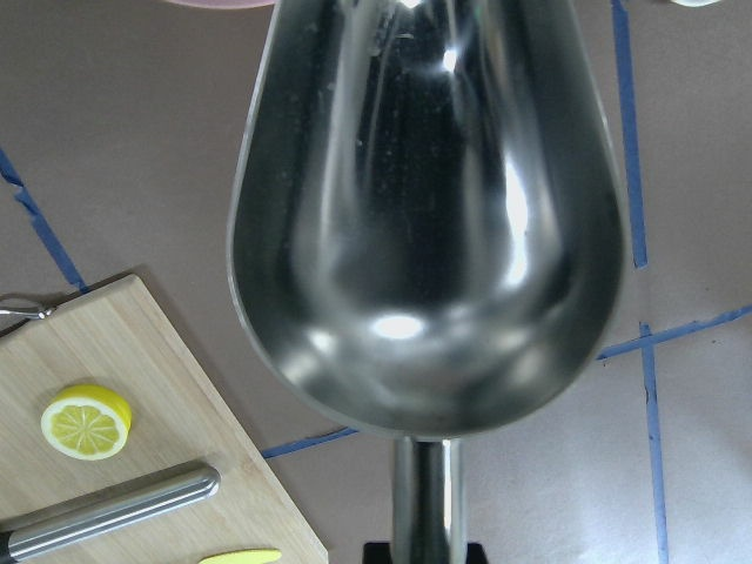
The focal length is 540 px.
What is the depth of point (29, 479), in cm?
43.1
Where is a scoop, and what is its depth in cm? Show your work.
Location: (427, 246)
Edge pixels: (230, 282), (618, 282)
Size in pixels = 618 - 230 = 388 px
Physical size ≈ 10.2 cm
Distance = focal length * physical size / size in pixels = 540 * 10.2 / 388 = 14.2 cm
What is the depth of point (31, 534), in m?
0.432
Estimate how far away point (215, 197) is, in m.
0.363
